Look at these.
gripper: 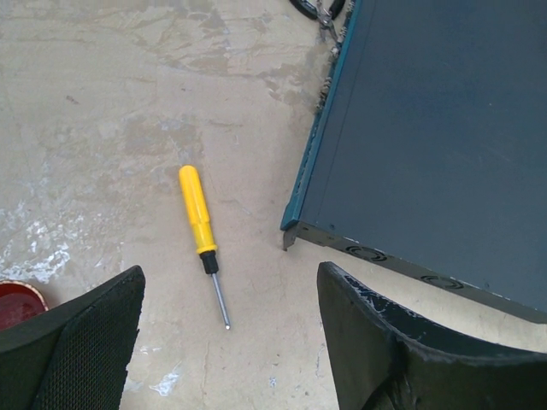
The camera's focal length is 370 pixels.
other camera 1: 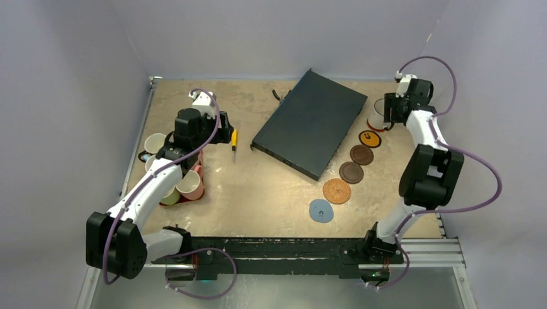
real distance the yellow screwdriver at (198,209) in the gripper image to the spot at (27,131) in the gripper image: 6.7 inches
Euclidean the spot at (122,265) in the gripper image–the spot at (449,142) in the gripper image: 13.0 inches
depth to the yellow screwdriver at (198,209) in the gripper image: 12.5 inches
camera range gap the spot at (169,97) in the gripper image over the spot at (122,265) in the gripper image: 2.1 inches
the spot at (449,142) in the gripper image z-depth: 14.8 inches
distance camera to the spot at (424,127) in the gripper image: 14.6 inches
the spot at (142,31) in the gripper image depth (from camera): 14.6 inches
